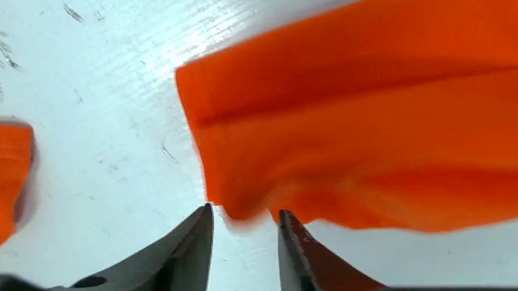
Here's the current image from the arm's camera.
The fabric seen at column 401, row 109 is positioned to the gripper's right.
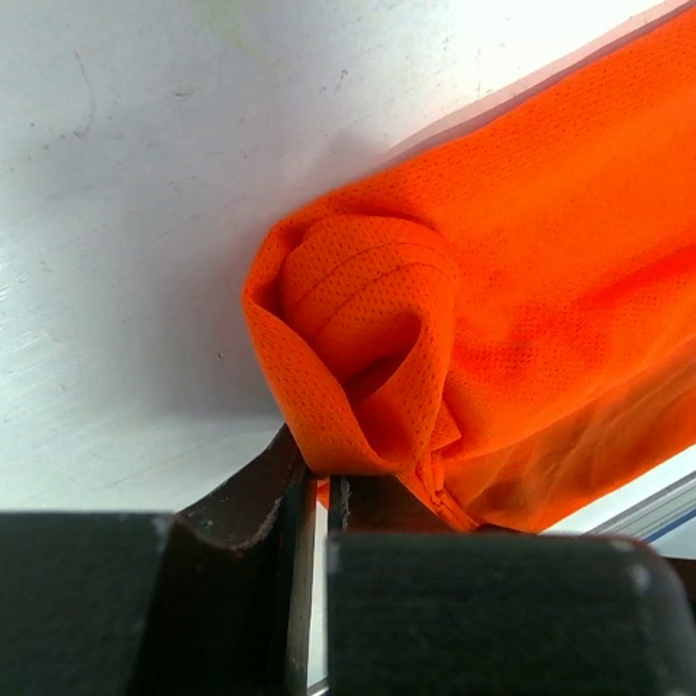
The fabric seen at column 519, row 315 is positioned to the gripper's right.
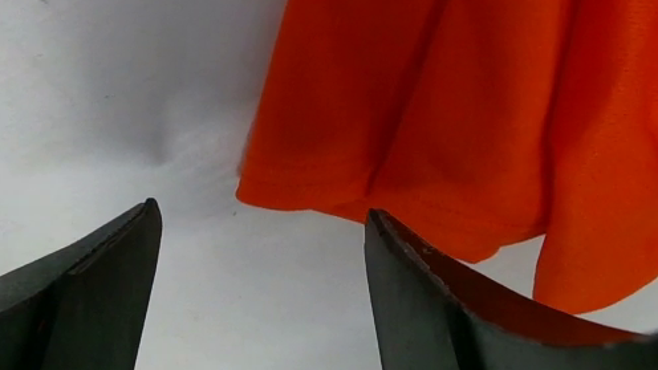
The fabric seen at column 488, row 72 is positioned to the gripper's right.
